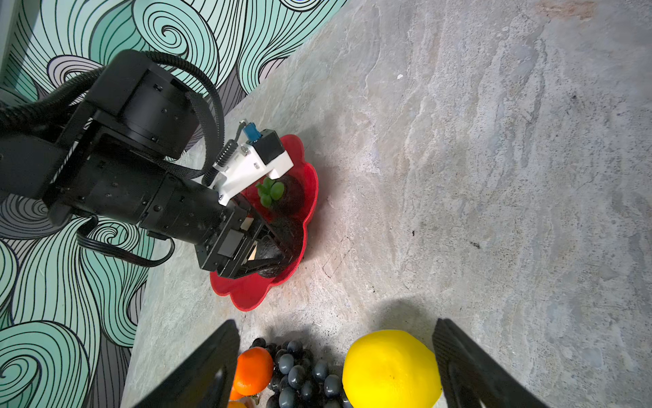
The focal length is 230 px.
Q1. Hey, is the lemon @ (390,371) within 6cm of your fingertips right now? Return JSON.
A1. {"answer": false}

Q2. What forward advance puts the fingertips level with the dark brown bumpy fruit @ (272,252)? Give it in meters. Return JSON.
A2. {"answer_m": 0.160}

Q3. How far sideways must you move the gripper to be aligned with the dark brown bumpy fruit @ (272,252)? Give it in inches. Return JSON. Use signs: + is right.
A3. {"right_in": -2.9}

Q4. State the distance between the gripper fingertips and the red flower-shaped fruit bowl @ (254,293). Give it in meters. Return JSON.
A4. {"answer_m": 0.261}

